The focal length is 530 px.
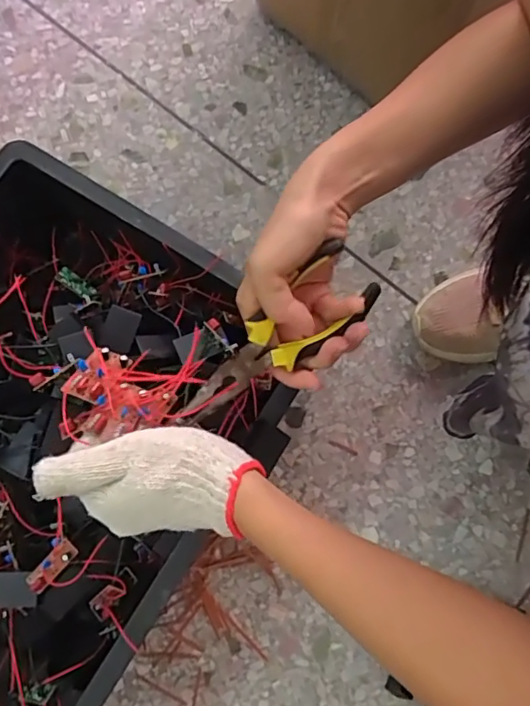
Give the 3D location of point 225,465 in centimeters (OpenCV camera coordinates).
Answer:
(-2.4, 6.9, 32.8)

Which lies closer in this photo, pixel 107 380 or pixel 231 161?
pixel 107 380

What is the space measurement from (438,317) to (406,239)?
12.4 cm

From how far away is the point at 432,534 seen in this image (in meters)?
0.603

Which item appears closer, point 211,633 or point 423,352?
point 211,633

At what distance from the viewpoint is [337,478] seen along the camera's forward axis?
2.025ft

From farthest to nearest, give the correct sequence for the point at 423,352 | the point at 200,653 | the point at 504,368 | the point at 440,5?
the point at 423,352, the point at 200,653, the point at 440,5, the point at 504,368

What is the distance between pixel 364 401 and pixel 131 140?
451 millimetres

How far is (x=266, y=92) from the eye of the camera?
2.330ft

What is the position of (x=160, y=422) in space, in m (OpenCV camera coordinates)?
(-0.071, 0.048, 0.365)

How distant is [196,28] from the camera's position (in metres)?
0.726

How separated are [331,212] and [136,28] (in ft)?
1.794

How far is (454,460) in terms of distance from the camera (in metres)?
0.619

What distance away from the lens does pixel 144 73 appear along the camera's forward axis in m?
0.712

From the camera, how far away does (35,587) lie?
42.4 cm

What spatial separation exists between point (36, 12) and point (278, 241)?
644 mm

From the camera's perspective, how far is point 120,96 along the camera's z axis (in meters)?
0.708

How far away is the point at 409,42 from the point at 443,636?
547 mm

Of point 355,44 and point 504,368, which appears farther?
point 355,44

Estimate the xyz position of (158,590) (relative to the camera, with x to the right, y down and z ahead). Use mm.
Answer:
(-85, 191, 428)

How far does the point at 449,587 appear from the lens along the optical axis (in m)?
0.286

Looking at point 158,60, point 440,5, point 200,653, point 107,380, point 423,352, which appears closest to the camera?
point 107,380

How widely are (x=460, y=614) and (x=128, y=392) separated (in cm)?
24.4
